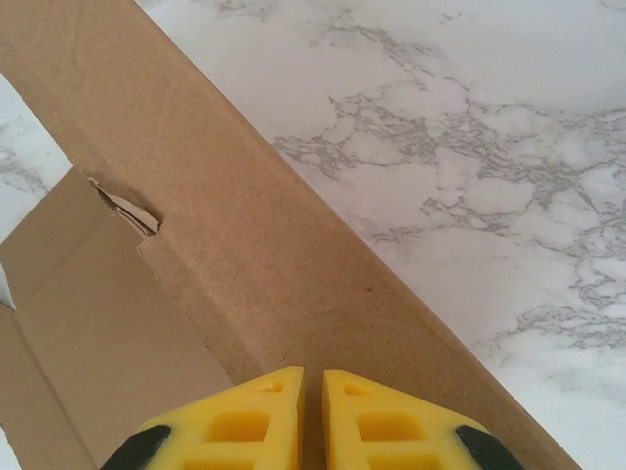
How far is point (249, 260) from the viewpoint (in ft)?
0.344

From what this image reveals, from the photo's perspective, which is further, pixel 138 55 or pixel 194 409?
pixel 138 55

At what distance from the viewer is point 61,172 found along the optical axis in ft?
1.065

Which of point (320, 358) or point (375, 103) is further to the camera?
point (375, 103)

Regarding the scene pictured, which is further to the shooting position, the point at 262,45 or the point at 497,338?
the point at 262,45

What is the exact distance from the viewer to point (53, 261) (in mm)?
309

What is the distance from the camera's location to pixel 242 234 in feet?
0.350

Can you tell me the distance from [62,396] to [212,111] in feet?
0.928

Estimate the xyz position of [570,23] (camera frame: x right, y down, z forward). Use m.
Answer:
(0.165, -0.138, 0.244)

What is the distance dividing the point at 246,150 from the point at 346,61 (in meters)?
0.200

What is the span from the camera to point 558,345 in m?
0.219

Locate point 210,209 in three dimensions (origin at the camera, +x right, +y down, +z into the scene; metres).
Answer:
(-0.029, -0.008, 0.110)

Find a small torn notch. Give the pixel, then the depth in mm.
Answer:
[128, 210], 115 mm

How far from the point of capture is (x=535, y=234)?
230mm

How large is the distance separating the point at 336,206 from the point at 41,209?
24.8cm

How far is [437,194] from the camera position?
0.812ft

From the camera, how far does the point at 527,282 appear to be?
22.7 cm

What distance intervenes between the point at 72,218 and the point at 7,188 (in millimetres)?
84
